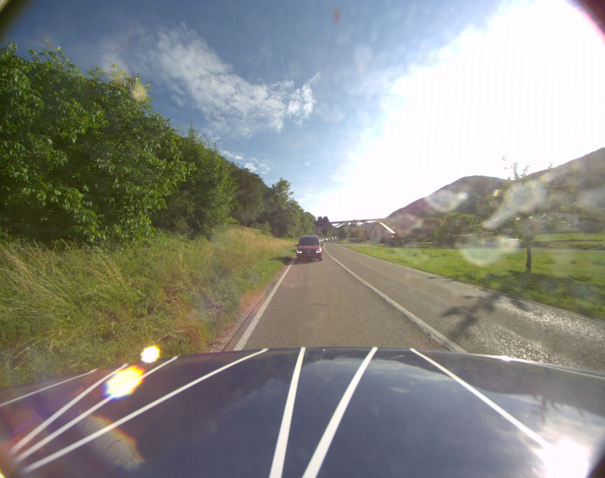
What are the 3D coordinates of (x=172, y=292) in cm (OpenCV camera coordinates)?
(-333, 129, 539)

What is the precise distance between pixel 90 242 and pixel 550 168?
20.6m

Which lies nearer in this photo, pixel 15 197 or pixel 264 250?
pixel 15 197

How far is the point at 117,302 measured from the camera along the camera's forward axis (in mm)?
4136

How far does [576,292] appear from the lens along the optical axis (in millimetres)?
6663

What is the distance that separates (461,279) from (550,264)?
13032 mm

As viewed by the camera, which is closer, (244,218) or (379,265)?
(379,265)

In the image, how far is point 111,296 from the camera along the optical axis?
407 cm

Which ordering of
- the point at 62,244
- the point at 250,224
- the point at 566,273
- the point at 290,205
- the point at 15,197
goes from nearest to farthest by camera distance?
the point at 15,197 → the point at 62,244 → the point at 566,273 → the point at 290,205 → the point at 250,224

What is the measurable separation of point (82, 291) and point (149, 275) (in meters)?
1.54

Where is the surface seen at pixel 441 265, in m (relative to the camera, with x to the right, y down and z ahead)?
(8.56, 1.46, 13.17)

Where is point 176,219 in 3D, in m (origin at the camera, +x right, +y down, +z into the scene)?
(-7.23, -1.24, 12.09)

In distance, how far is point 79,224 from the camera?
18.6 ft

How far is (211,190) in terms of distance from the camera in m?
14.9

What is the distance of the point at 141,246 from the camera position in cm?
892

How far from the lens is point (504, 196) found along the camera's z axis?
12.8 m

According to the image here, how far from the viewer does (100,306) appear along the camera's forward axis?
12.7 feet

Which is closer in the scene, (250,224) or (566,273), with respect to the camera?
(566,273)

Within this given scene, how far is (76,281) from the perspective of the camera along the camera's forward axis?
4.59 metres

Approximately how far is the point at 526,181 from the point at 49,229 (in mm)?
19934

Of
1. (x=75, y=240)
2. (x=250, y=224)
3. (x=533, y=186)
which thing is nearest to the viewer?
(x=75, y=240)

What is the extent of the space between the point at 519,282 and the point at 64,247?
14792 mm

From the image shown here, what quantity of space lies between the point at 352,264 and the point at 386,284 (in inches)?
227
